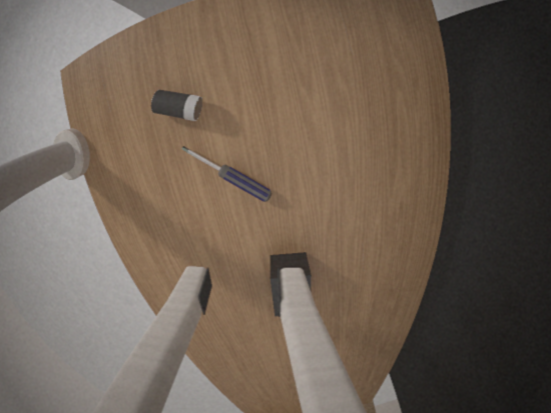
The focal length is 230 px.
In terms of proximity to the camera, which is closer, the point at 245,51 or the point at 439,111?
the point at 245,51

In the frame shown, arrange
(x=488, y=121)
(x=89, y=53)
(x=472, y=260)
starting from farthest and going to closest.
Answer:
(x=472, y=260) → (x=488, y=121) → (x=89, y=53)

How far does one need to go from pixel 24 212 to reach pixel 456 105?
2553 millimetres

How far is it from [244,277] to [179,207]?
0.168 m

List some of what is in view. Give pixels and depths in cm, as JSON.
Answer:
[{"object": "battery", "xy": [176, 104], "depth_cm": 24.4}, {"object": "screwdriver", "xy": [236, 178], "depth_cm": 30.0}]

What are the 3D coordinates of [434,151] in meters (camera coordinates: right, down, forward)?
(0.258, -0.089, 0.306)

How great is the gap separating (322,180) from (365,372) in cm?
70.8

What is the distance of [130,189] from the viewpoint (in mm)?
322

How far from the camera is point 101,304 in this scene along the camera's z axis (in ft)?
4.693

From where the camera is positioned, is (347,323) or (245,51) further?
(347,323)

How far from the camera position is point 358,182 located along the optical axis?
0.327 metres

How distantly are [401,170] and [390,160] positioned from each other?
27mm

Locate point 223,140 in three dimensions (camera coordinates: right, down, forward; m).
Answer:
(-0.069, -0.089, 0.298)

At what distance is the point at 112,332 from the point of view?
1609 millimetres

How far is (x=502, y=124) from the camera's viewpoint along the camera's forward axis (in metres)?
0.265

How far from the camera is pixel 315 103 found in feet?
0.919

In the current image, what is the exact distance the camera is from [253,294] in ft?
1.361

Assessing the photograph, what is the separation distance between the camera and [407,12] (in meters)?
0.215
